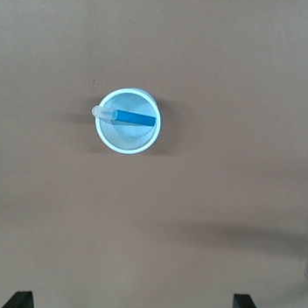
the blue marker located at (130, 117) along-axis distance ahead of gripper - 35.9 cm
the blue marker located at (130, 117) lateral offset from the gripper axis - Left 2.8 cm
